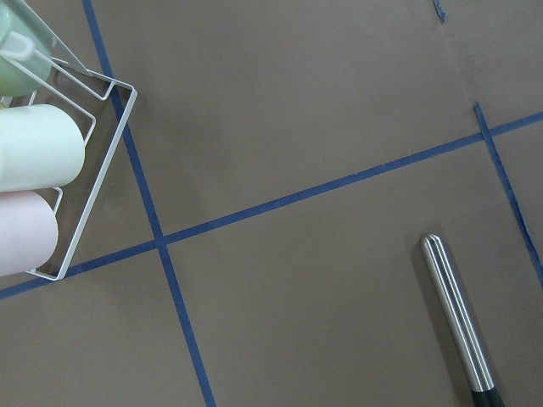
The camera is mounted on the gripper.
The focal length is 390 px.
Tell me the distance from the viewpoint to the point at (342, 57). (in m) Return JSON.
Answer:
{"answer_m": 0.470}
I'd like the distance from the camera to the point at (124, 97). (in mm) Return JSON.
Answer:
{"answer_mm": 452}
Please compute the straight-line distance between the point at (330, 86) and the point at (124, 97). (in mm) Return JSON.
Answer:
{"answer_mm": 239}
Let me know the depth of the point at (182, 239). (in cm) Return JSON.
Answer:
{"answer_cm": 43.9}
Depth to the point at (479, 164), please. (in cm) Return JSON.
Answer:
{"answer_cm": 46.5}
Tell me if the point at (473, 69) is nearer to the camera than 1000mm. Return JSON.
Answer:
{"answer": true}
